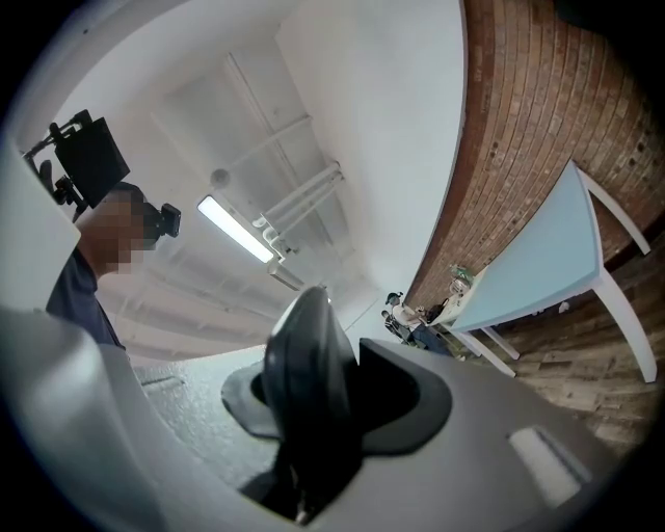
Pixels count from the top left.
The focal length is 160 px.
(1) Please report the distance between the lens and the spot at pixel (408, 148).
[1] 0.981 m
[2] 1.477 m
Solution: 1
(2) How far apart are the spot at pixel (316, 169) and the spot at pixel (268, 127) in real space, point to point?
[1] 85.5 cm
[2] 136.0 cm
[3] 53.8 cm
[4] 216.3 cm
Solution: 1
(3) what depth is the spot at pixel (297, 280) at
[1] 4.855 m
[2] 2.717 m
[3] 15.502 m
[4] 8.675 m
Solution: 2
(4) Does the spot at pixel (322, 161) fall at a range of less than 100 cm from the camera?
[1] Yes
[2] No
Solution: 2
